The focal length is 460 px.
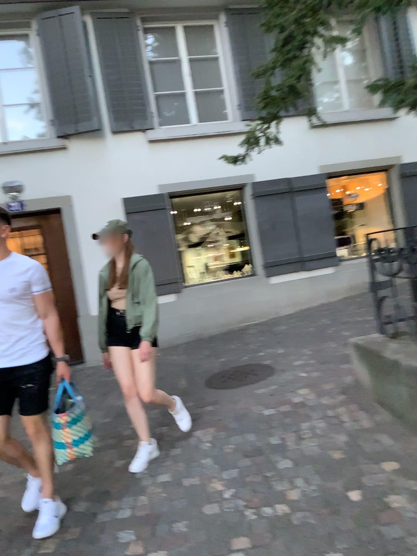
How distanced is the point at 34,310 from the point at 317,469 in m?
1.83

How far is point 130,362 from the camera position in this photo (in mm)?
3072

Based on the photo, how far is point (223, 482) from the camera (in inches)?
106

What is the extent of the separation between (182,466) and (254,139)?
2054mm

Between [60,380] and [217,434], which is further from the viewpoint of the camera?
[217,434]

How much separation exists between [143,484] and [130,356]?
79 centimetres

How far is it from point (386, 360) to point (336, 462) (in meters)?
0.88

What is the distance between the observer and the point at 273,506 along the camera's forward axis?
7.84ft

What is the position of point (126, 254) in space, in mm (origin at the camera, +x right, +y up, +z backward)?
(-550, 120, -3123)

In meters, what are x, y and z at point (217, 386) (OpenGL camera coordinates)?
(0.09, -1.09, -4.39)

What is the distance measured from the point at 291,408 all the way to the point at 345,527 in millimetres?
1399

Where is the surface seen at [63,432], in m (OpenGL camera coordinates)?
(-0.79, -0.88, -2.53)

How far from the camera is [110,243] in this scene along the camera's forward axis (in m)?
3.11

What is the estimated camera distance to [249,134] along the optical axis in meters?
2.56

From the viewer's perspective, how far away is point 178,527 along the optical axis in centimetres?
233

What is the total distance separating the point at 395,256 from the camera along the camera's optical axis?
335 cm

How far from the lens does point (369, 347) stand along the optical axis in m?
3.50

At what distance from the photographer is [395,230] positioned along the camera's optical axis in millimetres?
3582

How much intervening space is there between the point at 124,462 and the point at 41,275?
143 cm

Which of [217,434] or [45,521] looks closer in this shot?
[45,521]
